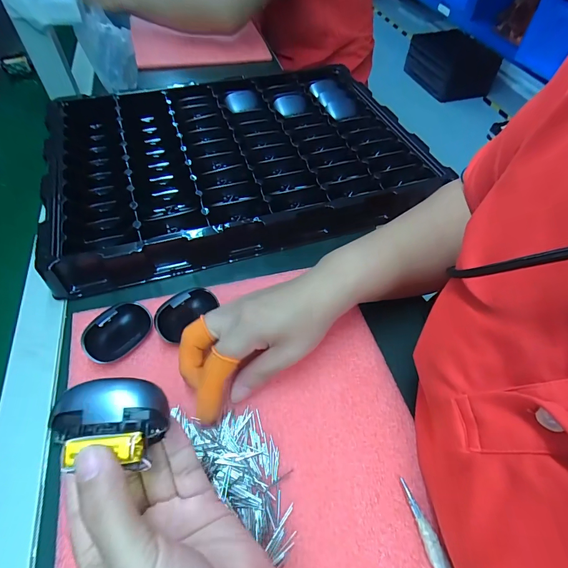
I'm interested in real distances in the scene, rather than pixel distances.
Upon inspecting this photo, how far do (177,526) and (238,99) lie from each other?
0.546m

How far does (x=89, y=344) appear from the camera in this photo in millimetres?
291

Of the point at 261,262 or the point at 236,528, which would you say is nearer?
the point at 236,528

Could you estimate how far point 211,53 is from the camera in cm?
80.0

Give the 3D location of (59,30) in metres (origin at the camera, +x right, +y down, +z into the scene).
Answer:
(-0.311, -0.351, 0.490)

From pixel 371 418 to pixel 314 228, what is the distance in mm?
213

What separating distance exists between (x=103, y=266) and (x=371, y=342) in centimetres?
27.0

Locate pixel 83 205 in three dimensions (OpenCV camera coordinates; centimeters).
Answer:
(-23.0, -9.0, 40.6)

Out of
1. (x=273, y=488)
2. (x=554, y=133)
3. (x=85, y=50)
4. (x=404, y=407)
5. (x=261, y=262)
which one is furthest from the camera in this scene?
(x=85, y=50)

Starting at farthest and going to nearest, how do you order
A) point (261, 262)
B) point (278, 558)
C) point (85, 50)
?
point (85, 50) > point (261, 262) > point (278, 558)

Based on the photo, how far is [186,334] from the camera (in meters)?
0.275

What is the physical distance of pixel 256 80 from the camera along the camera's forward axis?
1.865 feet

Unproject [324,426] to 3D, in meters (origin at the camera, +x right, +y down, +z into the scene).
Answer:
(0.032, 0.112, 0.278)

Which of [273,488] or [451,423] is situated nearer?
[451,423]

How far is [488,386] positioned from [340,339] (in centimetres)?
15.2

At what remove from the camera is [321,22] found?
858 mm

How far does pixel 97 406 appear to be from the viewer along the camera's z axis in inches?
6.97

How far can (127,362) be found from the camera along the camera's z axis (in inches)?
12.03

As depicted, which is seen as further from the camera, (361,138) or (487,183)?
(361,138)

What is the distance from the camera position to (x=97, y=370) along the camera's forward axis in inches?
11.74

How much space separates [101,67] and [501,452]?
0.692 m

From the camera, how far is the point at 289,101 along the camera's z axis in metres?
0.542

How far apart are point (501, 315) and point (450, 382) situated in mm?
49
